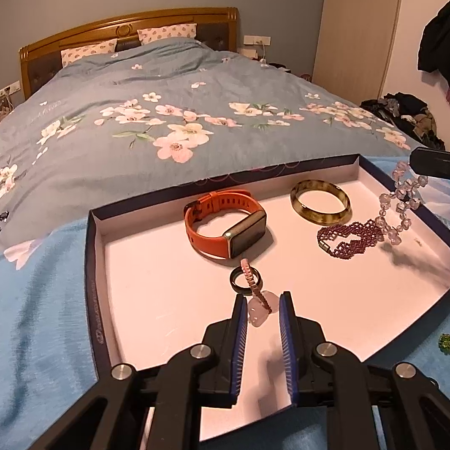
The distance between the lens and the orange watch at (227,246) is 18.6 cm.
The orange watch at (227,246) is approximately 6.6 cm in width.
